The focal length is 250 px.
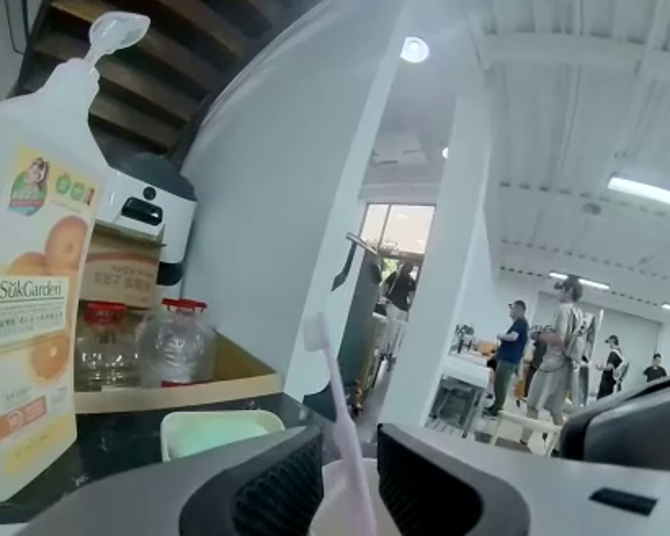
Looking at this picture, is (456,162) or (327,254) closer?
(327,254)

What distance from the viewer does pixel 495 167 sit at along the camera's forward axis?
242.0 cm

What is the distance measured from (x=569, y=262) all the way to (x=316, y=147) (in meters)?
4.86

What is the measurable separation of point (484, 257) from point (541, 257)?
3.694 ft

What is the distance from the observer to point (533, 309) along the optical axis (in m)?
3.69

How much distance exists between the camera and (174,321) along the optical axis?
71.5 cm

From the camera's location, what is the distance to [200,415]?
195mm

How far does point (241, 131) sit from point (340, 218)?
0.92m

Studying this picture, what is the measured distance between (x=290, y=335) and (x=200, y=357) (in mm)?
355

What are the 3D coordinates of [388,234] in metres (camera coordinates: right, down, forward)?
(0.871, -0.569, 4.059)

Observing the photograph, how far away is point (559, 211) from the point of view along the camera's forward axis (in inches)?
96.14

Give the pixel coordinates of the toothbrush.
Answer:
[339, 438]

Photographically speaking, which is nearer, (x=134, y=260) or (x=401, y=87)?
(x=134, y=260)

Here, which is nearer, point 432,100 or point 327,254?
point 327,254

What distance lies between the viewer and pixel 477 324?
160.45 inches

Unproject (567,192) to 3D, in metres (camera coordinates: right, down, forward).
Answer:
(2.628, -1.006, 2.165)

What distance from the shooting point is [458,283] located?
1216mm

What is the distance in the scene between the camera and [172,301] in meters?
0.74
